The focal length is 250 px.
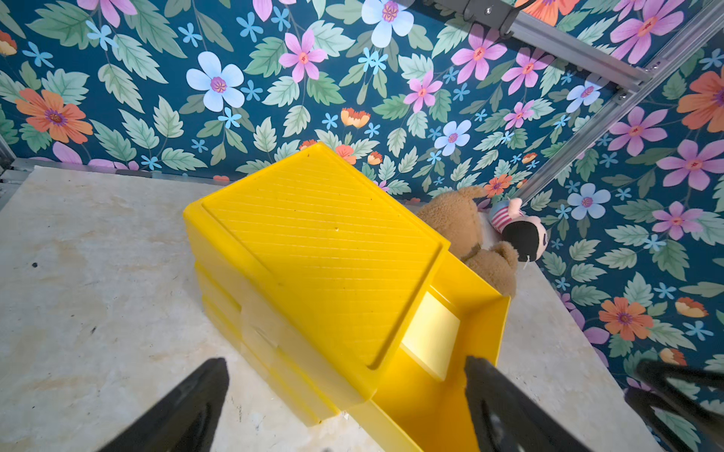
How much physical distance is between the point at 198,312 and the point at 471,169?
69.1 cm

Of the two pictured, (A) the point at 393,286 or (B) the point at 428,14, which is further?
(B) the point at 428,14

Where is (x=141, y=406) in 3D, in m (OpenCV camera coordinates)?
(-0.243, 0.196, 0.294)

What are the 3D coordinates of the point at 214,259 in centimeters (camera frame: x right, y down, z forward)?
(-11.4, 2.5, 21.4)

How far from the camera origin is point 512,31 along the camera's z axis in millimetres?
398

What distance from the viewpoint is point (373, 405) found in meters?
0.183

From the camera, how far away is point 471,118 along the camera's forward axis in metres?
0.572

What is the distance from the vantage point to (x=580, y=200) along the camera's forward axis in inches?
26.52

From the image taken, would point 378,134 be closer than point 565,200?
Yes

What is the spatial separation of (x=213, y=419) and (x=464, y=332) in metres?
0.297

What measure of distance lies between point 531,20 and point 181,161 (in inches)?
26.17

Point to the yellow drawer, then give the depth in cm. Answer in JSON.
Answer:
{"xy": [320, 253], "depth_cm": 22.9}

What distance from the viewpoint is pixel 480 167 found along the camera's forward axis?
2.255ft

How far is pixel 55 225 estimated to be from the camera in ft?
1.243

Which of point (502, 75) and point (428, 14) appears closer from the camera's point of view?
point (428, 14)

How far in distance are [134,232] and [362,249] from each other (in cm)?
39.6

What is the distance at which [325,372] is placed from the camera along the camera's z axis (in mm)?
195

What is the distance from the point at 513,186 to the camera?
77.4 cm
